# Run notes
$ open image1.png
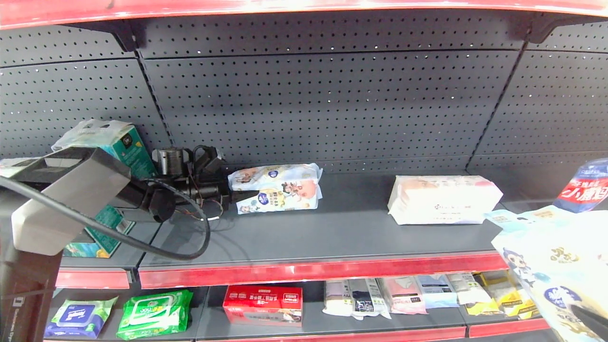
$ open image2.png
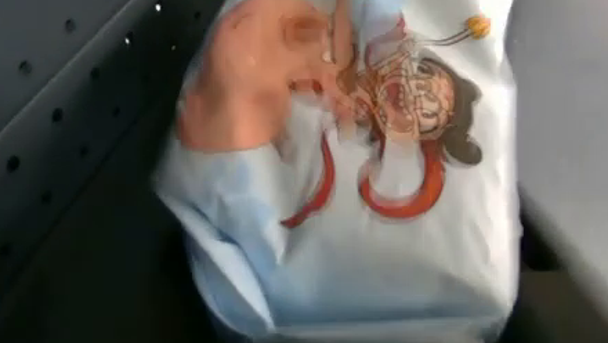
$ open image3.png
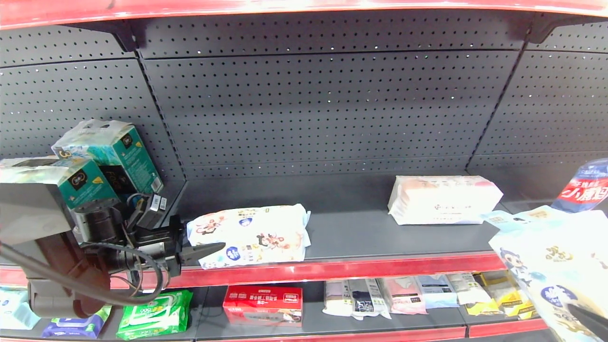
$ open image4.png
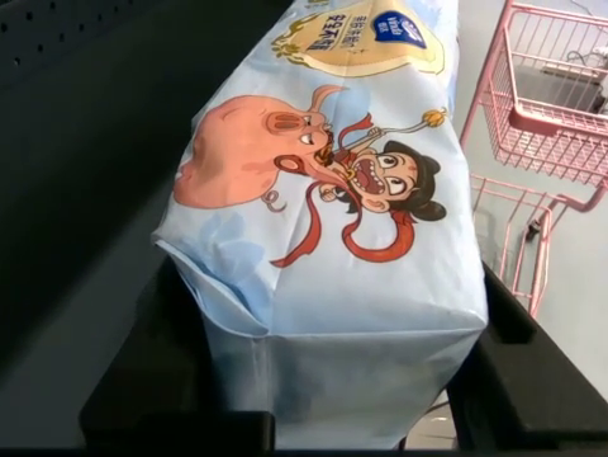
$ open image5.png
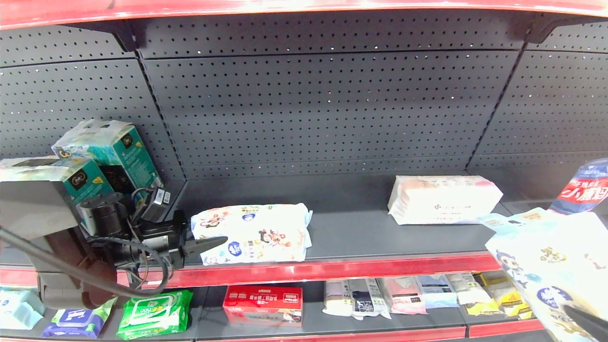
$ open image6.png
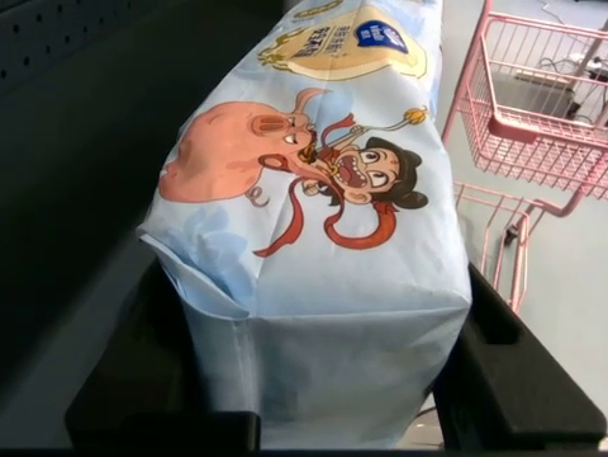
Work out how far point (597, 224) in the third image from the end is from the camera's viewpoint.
1.692 m.

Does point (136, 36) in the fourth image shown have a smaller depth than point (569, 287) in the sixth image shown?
Yes.

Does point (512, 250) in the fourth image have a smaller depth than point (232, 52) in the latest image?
No.

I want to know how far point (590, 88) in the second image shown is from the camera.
0.218 m.

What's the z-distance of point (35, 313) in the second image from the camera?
0.179 m.

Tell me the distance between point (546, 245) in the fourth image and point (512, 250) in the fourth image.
0.109 m.

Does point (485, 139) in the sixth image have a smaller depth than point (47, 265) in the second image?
No.

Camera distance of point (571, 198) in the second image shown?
0.187 m.

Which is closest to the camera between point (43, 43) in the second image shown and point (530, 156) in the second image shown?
Point (43, 43) in the second image shown.

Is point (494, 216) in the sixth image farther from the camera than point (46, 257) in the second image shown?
Yes.

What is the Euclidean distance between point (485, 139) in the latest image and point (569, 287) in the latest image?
0.952 m.

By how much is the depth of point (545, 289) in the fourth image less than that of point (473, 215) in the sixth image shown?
0.237 m.

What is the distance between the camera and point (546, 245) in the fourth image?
1.477 m.

